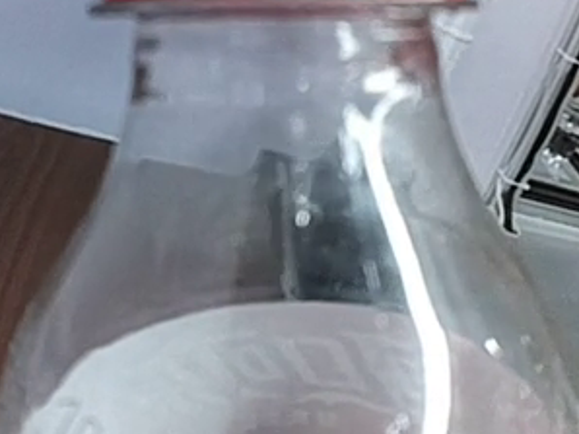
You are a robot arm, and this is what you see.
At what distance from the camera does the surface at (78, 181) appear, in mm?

approximately 599 mm

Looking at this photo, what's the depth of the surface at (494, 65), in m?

approximately 0.706 m

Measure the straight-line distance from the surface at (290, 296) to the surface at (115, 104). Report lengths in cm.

approximately 69.7 cm

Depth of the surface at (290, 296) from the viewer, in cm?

approximately 5.5 cm

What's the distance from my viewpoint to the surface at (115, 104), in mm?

approximately 710 mm

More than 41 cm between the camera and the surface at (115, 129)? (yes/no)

yes

